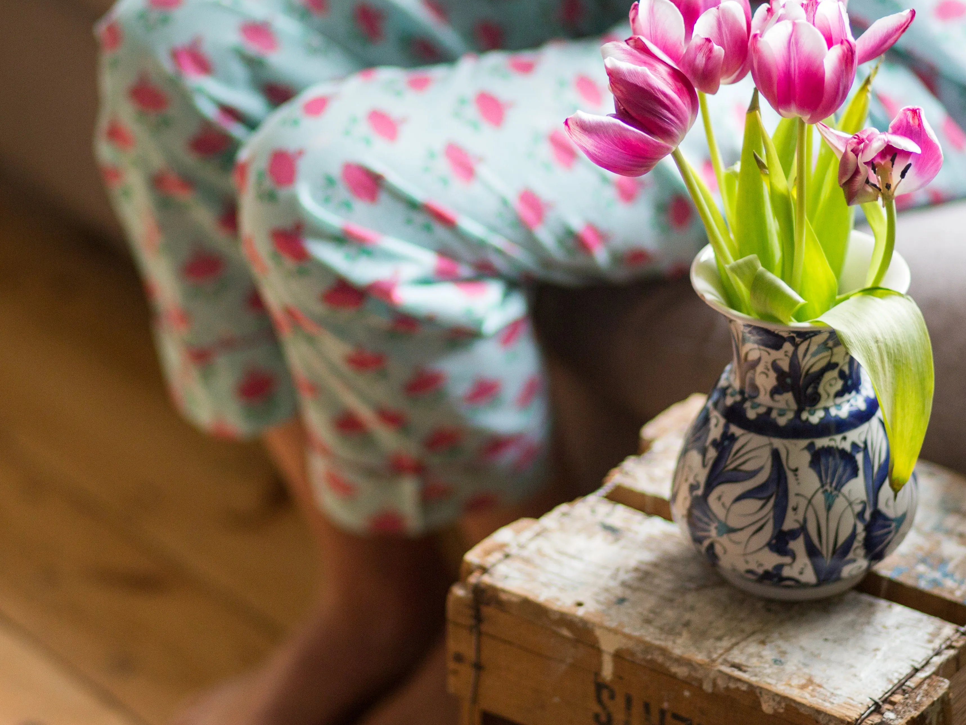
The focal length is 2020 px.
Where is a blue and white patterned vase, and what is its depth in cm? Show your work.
Pixel: (791, 455)
Opposite edges: (791, 597), (852, 234)
Span in pixels = sqrt((852 - 791)^2 + (597 - 234)^2) = 368 px
Actual span ≈ 18.4 cm
Depth = focal length * actual span / span in pixels = 2020 * 18.4 / 368 = 101.0 cm
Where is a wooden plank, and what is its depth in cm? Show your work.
Pixel: (702, 617)
Opposite edges: (503, 556), (961, 647)
Span in pixels = sqrt((961 - 503)^2 + (647 - 556)^2) = 467 px
Actual span ≈ 23.9 cm
Depth = focal length * actual span / span in pixels = 2020 * 23.9 / 467 = 103.4 cm
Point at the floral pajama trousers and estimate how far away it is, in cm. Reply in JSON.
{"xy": [379, 184], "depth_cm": 121.1}
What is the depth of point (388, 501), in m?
1.31
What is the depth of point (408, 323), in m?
1.22
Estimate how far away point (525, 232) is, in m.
1.23
